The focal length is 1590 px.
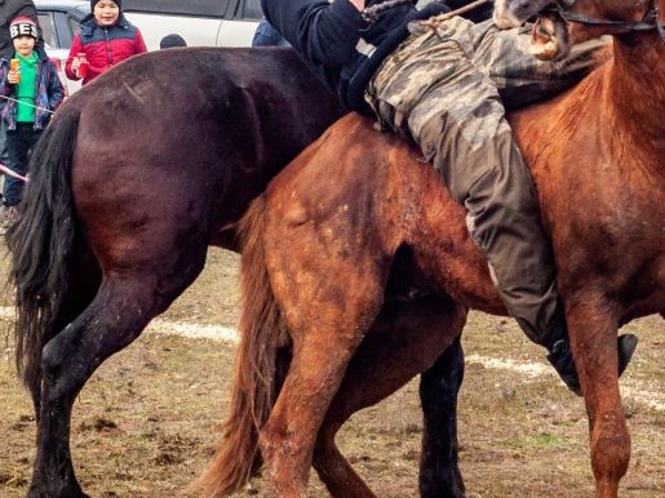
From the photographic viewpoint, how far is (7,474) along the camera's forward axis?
663 centimetres

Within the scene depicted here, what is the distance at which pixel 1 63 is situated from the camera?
13.4 meters

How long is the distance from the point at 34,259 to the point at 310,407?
48.8 inches

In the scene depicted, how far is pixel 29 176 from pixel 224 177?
2.45 ft

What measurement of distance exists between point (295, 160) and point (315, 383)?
2.68 ft

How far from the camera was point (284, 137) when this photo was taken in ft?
19.0

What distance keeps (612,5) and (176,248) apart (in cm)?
189

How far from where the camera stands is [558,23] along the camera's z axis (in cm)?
455

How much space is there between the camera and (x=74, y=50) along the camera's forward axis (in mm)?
12959

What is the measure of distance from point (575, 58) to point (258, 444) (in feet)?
5.65

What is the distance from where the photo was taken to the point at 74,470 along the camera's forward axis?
21.1ft

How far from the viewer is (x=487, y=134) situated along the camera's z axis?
4989mm

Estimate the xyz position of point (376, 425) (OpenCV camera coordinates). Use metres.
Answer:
(0.21, 0.83, 7.50)

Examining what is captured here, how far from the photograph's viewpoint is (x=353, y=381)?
570 centimetres

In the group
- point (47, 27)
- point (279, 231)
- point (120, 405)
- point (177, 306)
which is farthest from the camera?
point (47, 27)

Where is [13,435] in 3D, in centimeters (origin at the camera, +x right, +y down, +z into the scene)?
(-144, 84, 728)

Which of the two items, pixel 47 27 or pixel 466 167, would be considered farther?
pixel 47 27

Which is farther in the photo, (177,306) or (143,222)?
(177,306)

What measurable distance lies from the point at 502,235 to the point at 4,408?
3.67 m

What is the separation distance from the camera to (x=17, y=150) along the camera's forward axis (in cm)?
1367

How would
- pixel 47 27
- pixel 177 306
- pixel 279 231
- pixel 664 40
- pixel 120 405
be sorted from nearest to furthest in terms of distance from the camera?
pixel 664 40 → pixel 279 231 → pixel 120 405 → pixel 177 306 → pixel 47 27

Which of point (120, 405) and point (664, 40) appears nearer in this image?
point (664, 40)

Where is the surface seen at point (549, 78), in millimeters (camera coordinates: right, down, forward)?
(725, -572, 5275)
